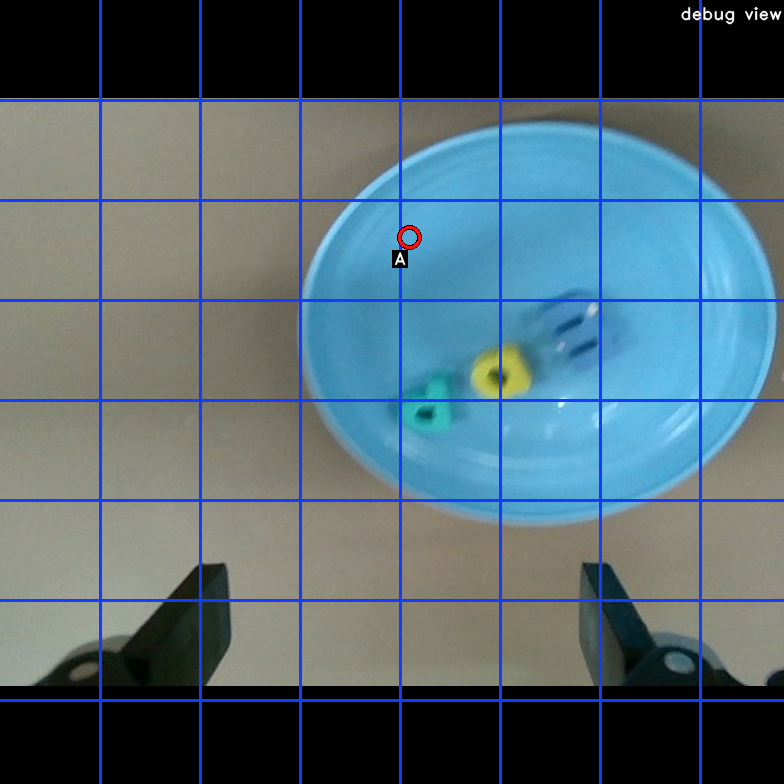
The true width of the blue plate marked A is 0.19 m.
